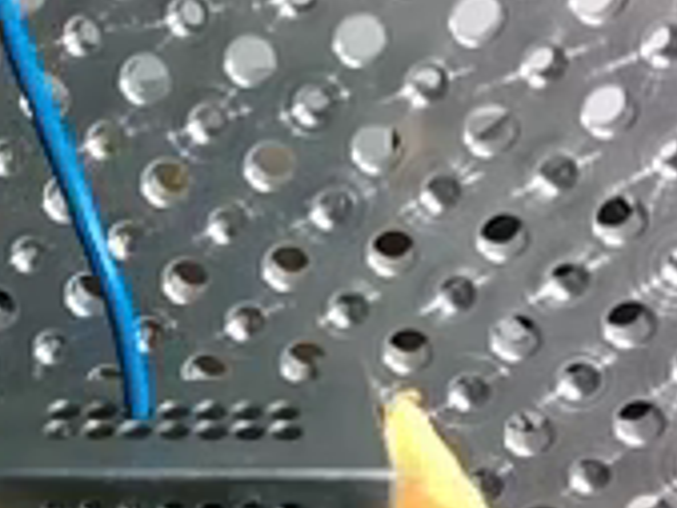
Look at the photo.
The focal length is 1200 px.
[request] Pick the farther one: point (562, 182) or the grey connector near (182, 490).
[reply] point (562, 182)
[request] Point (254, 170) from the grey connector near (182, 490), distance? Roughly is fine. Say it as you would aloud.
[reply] twelve centimetres
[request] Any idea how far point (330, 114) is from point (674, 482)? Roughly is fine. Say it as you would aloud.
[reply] ten centimetres
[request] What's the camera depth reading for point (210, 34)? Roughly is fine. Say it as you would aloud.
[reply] twenty-two centimetres
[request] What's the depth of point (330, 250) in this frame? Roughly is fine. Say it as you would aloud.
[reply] twenty-three centimetres
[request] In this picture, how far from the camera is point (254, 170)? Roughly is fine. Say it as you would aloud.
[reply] twenty-three centimetres
